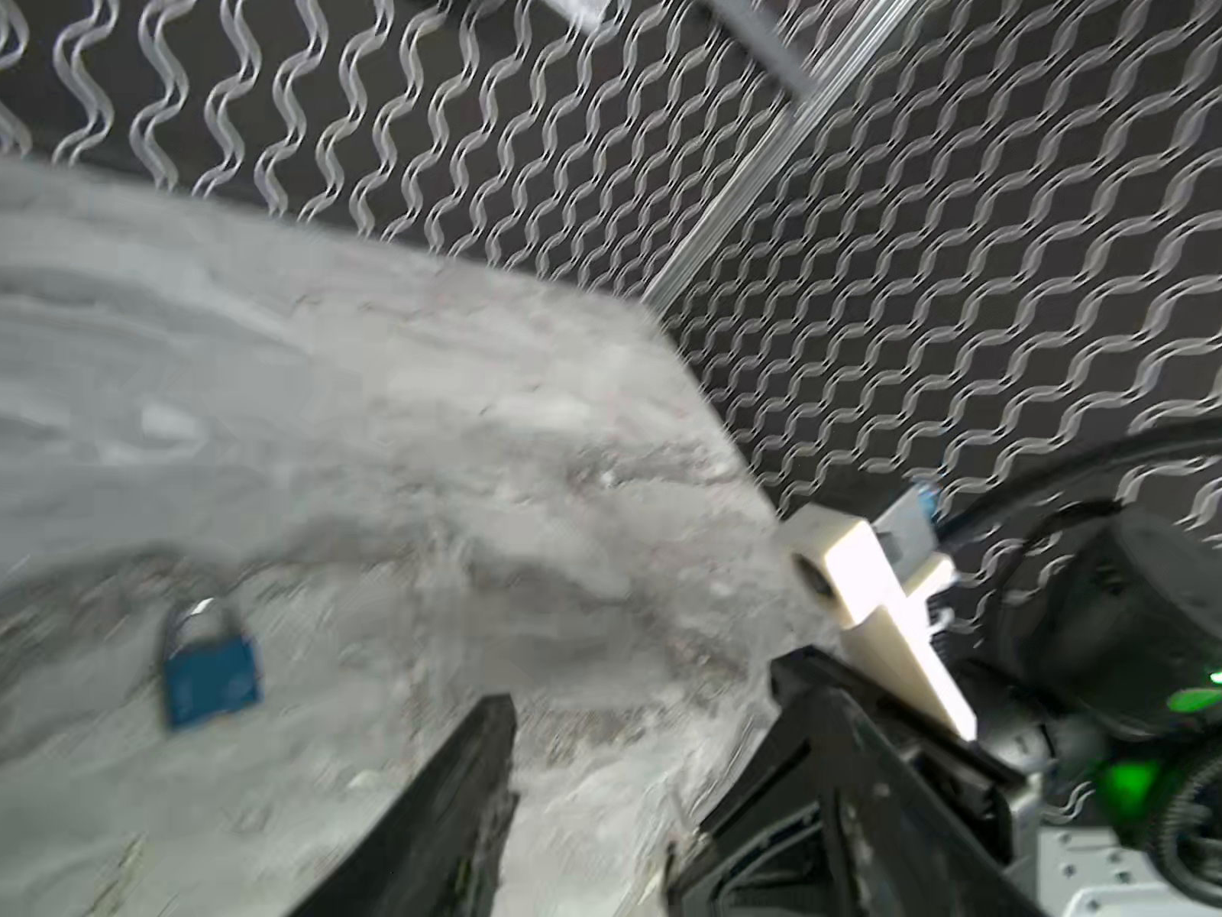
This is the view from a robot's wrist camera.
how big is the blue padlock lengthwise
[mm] 65
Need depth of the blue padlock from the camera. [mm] 268
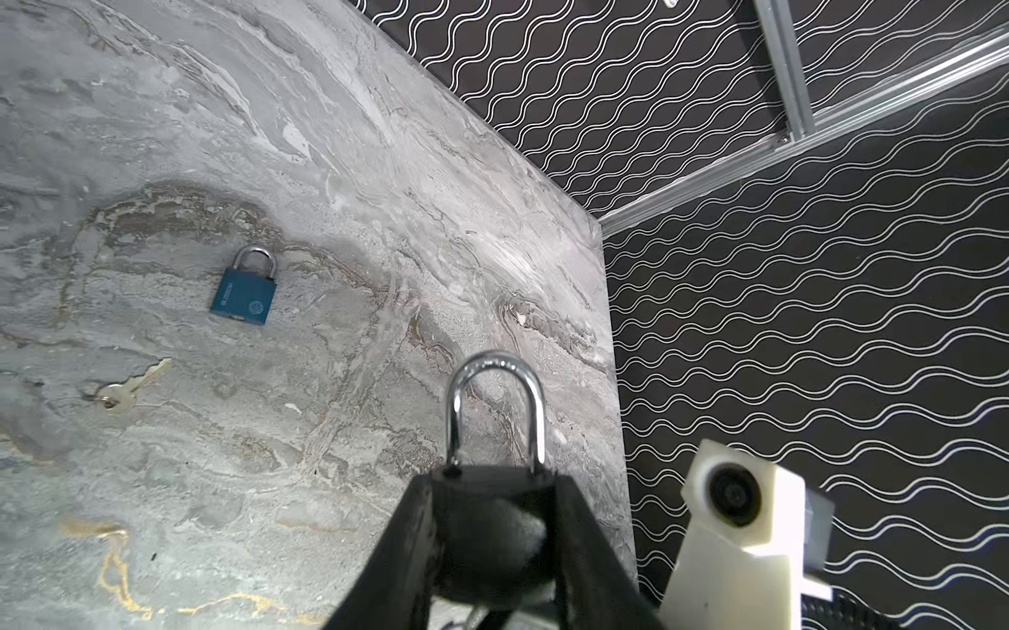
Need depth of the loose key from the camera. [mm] 229
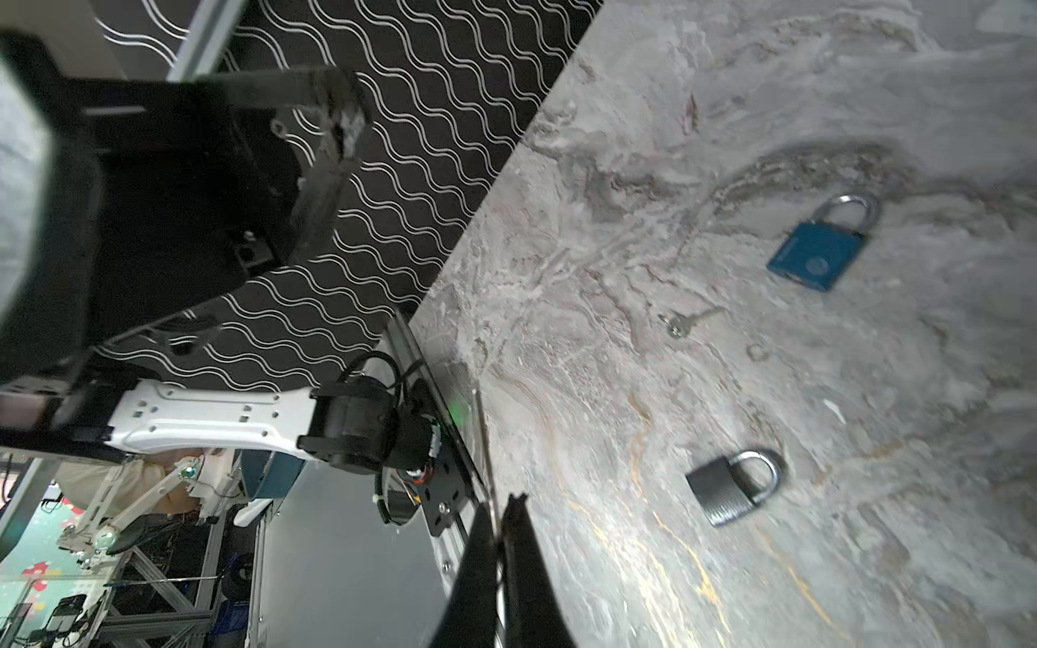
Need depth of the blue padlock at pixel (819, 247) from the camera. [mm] 233
